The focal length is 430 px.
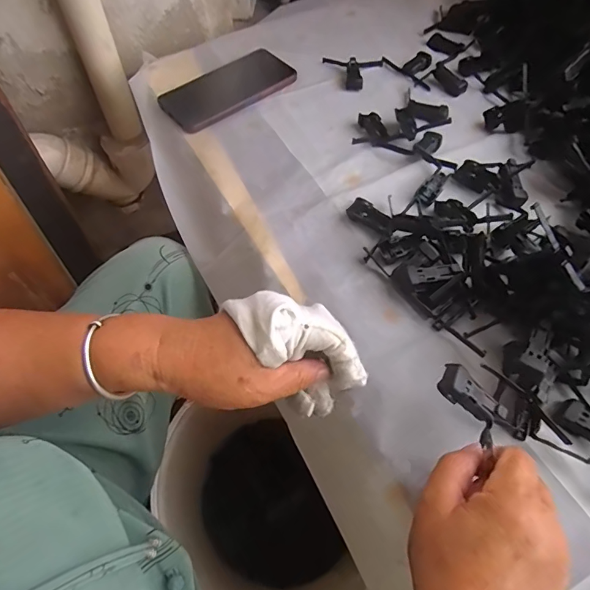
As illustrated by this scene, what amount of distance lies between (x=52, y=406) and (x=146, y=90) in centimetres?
40.8

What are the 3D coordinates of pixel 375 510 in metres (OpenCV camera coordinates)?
(0.058, 0.155, 0.309)

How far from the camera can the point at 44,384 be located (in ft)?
0.908

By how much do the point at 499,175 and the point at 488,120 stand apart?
0.323ft

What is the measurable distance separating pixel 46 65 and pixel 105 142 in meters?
0.125

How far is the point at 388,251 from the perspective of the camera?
39.9 cm

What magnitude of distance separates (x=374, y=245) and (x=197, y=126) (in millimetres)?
261

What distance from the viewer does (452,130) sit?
49.0 centimetres

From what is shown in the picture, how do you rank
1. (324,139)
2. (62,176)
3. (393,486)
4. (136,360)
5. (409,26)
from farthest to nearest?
(62,176) → (409,26) → (324,139) → (393,486) → (136,360)

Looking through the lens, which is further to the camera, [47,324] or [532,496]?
[47,324]

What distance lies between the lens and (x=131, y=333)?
10.70 inches

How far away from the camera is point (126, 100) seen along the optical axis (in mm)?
645

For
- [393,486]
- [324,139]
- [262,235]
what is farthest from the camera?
[324,139]

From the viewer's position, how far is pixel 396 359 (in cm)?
34.5

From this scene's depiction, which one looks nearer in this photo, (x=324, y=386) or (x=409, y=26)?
(x=324, y=386)

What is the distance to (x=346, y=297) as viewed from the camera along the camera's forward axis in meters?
0.375

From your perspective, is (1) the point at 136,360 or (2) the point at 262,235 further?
(2) the point at 262,235

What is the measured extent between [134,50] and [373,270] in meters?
0.521

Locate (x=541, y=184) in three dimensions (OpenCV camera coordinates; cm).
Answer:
(25.8, -11.6, 45.0)

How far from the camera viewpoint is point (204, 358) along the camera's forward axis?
25.7 cm

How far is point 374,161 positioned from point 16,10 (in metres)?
0.487

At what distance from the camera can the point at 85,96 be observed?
0.658 m

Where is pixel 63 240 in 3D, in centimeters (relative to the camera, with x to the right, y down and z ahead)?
(-38.7, -9.1, 71.8)
